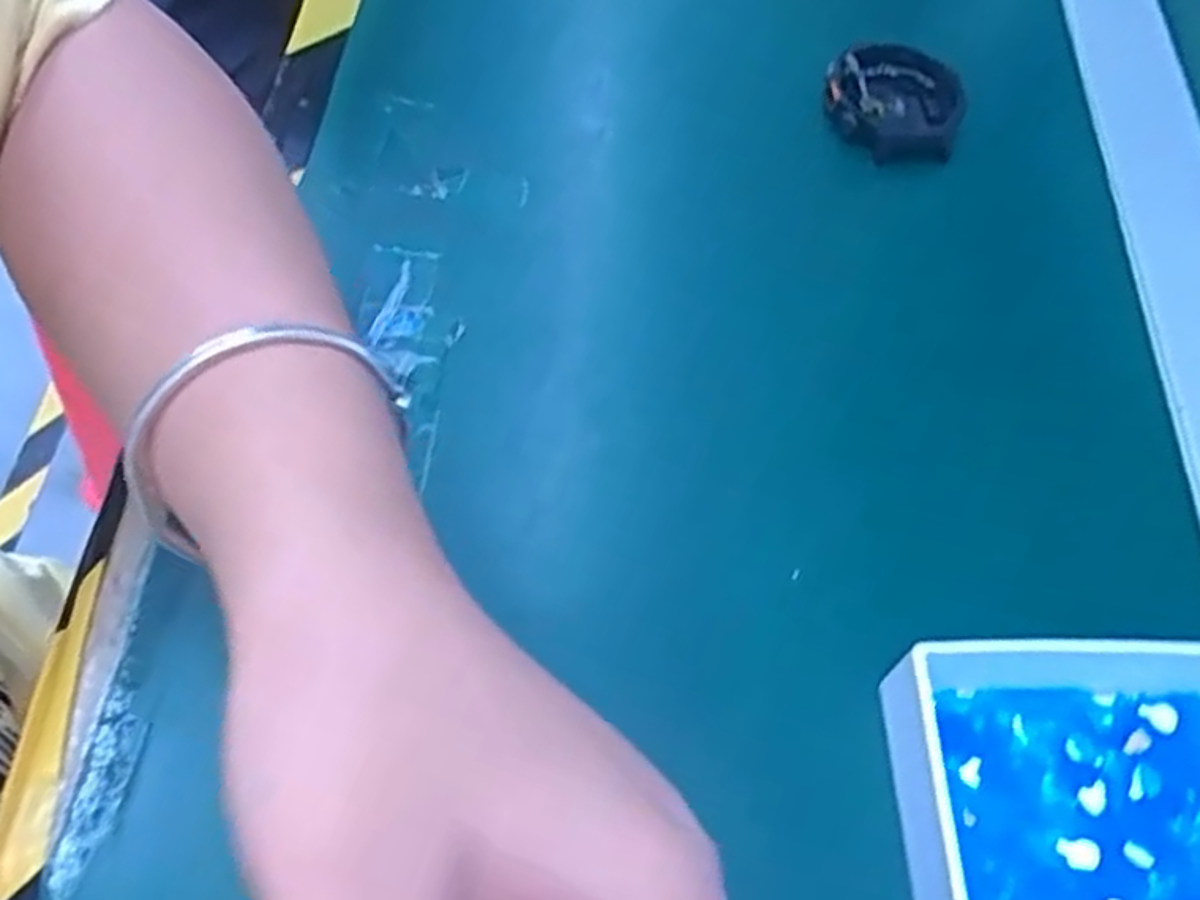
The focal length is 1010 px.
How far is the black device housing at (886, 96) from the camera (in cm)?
36.9
